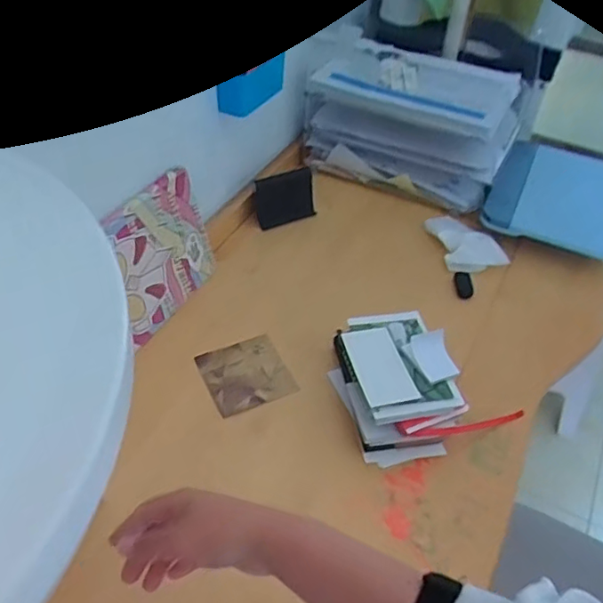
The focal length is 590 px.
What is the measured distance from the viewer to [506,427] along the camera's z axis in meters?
0.661

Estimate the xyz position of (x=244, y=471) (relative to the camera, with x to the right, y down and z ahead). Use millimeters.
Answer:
(-61, 182, 632)

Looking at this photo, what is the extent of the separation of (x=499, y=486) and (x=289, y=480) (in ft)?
0.731

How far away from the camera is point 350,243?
2.933 ft

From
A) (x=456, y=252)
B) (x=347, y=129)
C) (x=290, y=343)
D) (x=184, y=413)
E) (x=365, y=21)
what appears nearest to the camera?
(x=184, y=413)

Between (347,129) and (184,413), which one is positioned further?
(347,129)

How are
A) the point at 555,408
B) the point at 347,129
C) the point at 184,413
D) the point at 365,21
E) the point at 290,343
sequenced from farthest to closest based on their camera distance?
the point at 555,408
the point at 365,21
the point at 347,129
the point at 290,343
the point at 184,413

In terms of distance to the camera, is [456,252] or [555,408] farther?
[555,408]

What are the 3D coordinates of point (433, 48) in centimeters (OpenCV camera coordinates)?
(24.3, -46.5, 108.5)

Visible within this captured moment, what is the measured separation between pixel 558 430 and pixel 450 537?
1.031 meters

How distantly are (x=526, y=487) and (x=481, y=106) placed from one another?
3.108 ft

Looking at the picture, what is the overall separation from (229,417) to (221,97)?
0.416 m

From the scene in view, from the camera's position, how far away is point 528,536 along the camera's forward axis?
101.8 cm

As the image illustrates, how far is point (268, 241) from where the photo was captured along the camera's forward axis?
2.928ft

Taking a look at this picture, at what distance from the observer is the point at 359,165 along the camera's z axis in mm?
986

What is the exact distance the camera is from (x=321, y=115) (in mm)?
963

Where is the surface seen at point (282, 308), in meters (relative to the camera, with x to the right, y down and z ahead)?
(-0.026, 0.009, 0.803)

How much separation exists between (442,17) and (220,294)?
656 mm

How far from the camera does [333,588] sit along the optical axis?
0.359 m

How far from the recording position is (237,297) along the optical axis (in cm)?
80.2

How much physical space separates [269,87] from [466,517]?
23.38 inches

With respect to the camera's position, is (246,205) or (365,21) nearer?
(246,205)

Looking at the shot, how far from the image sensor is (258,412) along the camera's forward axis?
674 mm
